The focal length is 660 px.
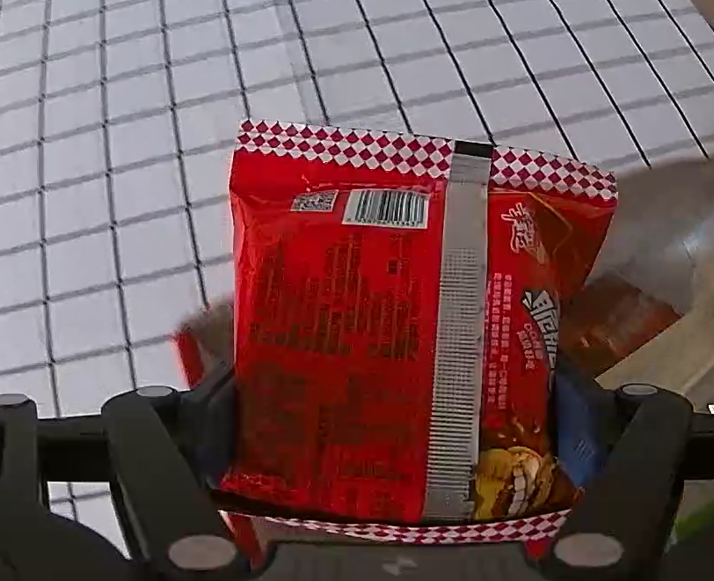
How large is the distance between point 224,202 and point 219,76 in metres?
0.10

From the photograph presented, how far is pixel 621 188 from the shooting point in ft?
0.88

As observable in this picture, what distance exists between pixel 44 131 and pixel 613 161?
38.0cm

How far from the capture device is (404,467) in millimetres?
124

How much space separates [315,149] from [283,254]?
32 mm

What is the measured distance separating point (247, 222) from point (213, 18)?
34.9 cm

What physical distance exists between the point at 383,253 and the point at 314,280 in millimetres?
16

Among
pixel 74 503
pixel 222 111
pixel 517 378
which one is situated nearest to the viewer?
pixel 517 378

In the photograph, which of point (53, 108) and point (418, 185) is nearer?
point (418, 185)

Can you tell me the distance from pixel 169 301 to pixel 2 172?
159 mm

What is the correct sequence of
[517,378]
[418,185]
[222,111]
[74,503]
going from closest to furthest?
[517,378]
[418,185]
[74,503]
[222,111]

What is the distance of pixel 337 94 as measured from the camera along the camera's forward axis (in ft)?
1.36

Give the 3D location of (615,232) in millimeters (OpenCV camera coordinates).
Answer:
(127, -26, 307)

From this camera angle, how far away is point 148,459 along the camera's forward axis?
8.4cm

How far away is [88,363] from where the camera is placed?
34.6 centimetres

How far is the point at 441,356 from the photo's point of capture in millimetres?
130

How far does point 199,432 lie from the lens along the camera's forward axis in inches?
4.33

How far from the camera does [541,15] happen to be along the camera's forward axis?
1.456 feet

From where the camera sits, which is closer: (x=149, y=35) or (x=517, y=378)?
(x=517, y=378)

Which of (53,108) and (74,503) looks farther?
(53,108)

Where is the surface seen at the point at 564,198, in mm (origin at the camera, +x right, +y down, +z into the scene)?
(50, -22, 153)

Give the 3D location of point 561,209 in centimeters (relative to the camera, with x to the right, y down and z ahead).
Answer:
(4.9, -1.9, 15.2)

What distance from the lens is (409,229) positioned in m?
0.14
